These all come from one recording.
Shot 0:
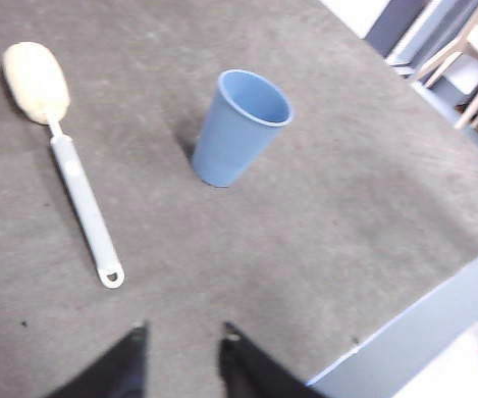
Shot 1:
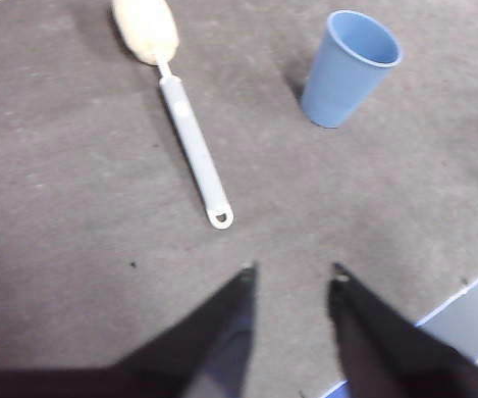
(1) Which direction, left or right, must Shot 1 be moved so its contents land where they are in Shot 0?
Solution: left
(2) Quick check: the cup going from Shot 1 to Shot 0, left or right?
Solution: left
